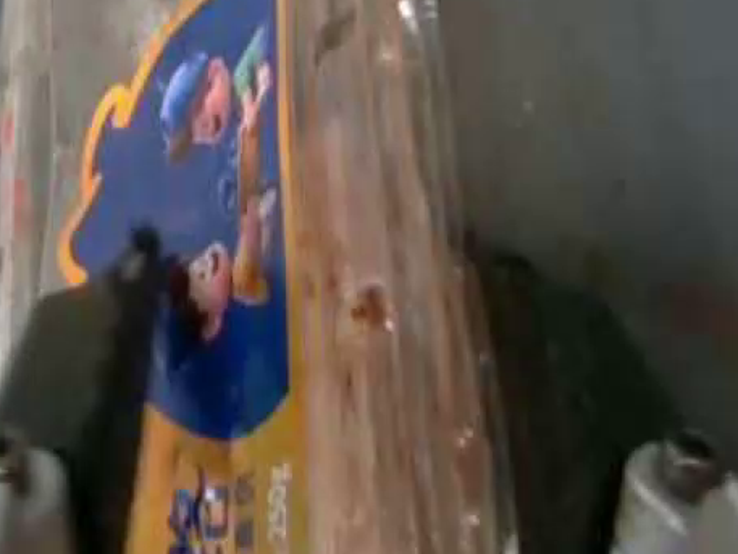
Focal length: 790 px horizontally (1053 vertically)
Relative to the spot at x=554, y=394, the spot at x=649, y=306 is further back by 1.0 inches.
The distance between the camera and the spot at x=462, y=117 comes out to 5.8 inches.
The distance between the lens and the spot at x=485, y=231 is 5.5 inches.
The camera sees the spot at x=346, y=328 at a depth of 4.6 inches.
From the look of it, the spot at x=401, y=207 is 4.8 inches from the camera.
The spot at x=536, y=197 has a depth from the camera of 5.4 inches.
The straight-line distance between the spot at x=401, y=207 and the spot at x=462, y=117 is 1.2 inches.
